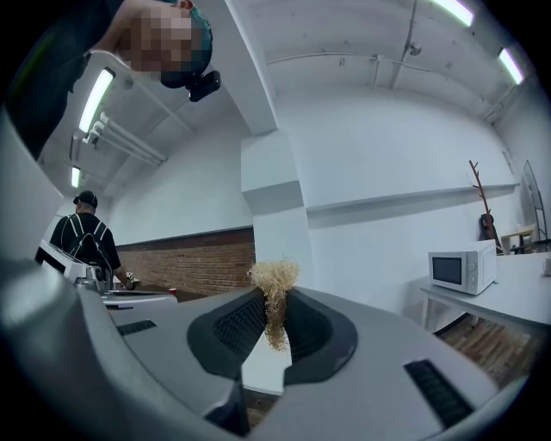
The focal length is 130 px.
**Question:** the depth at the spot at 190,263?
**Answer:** 1.30 meters

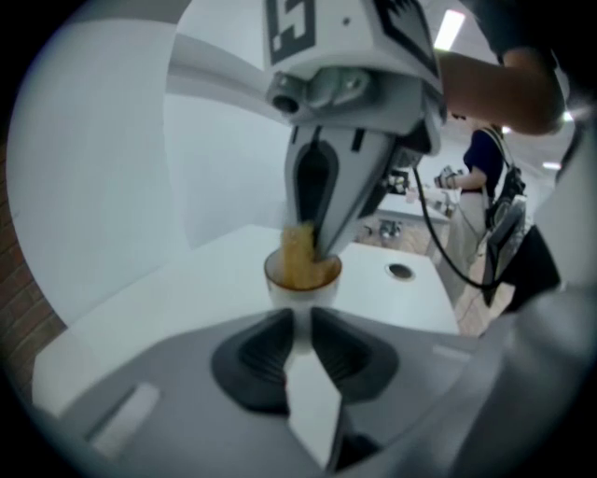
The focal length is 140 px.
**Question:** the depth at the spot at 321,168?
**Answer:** 0.11 meters

